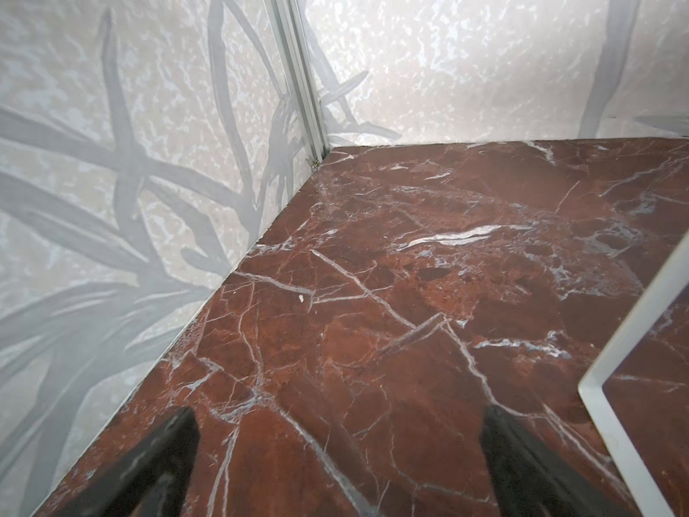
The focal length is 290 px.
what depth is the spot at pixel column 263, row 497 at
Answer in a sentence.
That's 17.0 centimeters.
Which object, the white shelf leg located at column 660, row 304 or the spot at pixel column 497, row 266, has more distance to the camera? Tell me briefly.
the spot at pixel column 497, row 266
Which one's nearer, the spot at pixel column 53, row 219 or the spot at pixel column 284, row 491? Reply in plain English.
The spot at pixel column 284, row 491, by the look of it.
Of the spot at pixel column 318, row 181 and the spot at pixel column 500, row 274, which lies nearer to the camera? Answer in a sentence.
The spot at pixel column 500, row 274 is the nearer one.
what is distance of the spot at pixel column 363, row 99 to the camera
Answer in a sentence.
The depth is 45.9 centimeters.
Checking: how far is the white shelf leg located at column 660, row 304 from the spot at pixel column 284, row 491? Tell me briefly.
roughly 20.3 centimeters
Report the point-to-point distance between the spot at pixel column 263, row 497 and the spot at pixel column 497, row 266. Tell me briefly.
Just about 23.2 centimeters.
